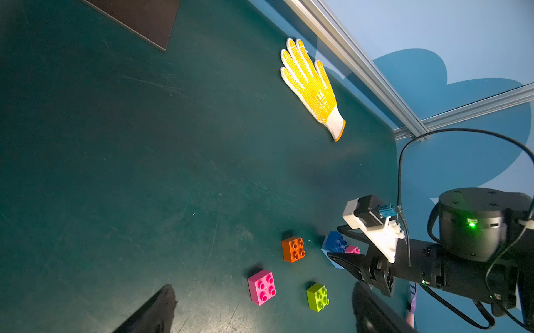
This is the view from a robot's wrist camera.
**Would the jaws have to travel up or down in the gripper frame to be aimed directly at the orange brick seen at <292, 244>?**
down

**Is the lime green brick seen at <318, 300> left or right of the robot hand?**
right

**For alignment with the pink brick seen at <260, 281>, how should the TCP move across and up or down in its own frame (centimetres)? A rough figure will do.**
left 1, then down 15

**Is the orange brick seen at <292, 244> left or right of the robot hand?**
right

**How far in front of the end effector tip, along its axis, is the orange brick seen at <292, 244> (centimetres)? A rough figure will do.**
16

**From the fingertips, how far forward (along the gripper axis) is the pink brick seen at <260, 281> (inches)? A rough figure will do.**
4

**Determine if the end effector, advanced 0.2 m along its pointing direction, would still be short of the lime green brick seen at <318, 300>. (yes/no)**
No.

